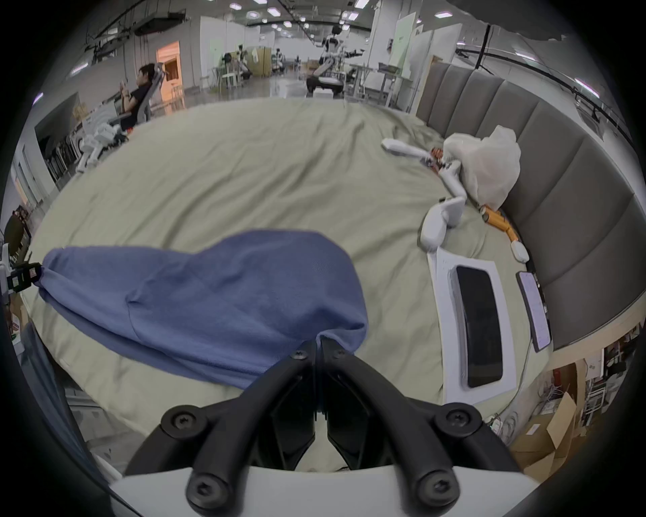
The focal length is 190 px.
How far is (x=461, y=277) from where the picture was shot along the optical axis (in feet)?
0.69

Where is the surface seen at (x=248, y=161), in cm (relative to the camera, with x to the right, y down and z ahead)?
(-14.1, -18.5, 31.5)

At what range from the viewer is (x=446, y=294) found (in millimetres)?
211

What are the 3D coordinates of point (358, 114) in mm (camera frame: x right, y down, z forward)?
(124, -513, 549)

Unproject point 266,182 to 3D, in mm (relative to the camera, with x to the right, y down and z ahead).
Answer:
(-90, -123, 282)

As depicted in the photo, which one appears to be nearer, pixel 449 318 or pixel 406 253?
pixel 449 318

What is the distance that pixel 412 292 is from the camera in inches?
8.20

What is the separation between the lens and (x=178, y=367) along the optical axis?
13.6cm

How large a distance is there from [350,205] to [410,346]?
0.20 m

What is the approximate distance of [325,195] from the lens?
277 mm

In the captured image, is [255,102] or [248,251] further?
[255,102]

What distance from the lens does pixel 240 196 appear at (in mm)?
259

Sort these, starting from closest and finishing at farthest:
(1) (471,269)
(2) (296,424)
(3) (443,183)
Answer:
1. (2) (296,424)
2. (1) (471,269)
3. (3) (443,183)

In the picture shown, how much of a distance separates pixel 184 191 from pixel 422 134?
0.70m

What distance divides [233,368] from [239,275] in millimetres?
95

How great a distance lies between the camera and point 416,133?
0.50 meters

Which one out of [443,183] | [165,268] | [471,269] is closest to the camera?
[165,268]

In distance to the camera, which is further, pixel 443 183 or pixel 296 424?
pixel 443 183

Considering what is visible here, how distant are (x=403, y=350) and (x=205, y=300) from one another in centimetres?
21.1

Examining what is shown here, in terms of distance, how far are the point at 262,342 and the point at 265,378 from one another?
0.10 metres

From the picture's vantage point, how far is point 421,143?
0.46m

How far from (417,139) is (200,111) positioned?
88.8 centimetres

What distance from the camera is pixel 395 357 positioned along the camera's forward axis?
16.6 centimetres
